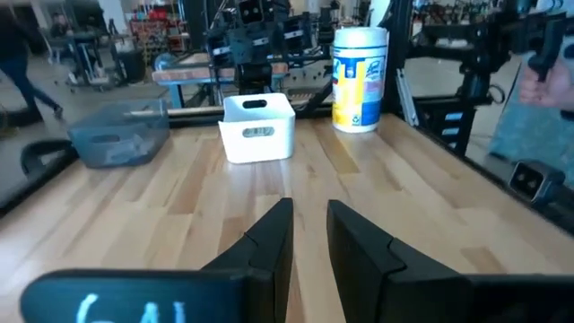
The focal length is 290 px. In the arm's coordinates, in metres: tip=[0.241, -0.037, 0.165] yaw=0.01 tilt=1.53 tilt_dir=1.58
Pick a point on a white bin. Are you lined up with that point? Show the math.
White bin: pixel (257, 127)
Where the gripper would land if lowered vertically: below the picture
Gap right in the picture ≈ -0.068 m
Gap up in the picture ≈ 0.402 m
Picture right, in the arm's axes = (cos(yaw), sin(yaw)) = (cos(0.01), sin(0.01)) = (1.000, 0.010)
Picture up, in the arm's axes = (-sin(yaw), cos(yaw)) = (-0.010, 1.000)
Move = gap right × picture right + gap up × picture up = -0.068 × (1.000, 0.010) + 0.402 × (-0.010, 1.000) = (-0.072, 0.401) m
Target = tip + move = (0.241, -0.037) + (-0.072, 0.401) = (0.169, 0.364) m
Length of the move = √((-0.072)² + 0.401²) = 0.407 m
Lined up (within 0.02 m)? 0.407 ≥ 0.02, so no
